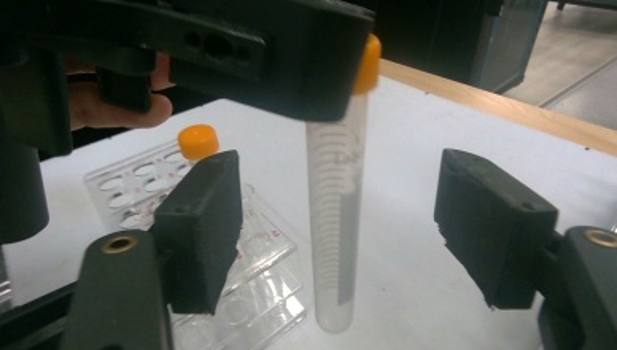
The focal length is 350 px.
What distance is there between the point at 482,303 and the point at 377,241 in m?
0.09

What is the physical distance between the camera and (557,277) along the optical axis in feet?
0.21

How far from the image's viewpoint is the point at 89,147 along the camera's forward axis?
417mm

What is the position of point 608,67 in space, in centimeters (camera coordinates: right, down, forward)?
(195.5, -70.0, 221.0)

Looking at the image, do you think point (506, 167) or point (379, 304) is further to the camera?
point (506, 167)

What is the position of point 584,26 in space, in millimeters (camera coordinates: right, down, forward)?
(2351, -1268, 2894)

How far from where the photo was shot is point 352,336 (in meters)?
0.22

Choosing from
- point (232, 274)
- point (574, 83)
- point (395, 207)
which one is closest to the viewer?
point (232, 274)

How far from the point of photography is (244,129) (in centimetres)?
43.1

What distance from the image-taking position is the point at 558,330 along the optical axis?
0.06m

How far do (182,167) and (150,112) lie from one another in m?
0.14

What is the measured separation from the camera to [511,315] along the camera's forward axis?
8.70 inches

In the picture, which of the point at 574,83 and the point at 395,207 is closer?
the point at 395,207

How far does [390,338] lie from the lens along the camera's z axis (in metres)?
0.22

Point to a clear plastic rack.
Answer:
[258, 245]

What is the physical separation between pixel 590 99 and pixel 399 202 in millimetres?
2207

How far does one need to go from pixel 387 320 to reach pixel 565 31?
3.57 metres

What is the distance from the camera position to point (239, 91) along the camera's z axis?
0.07 m
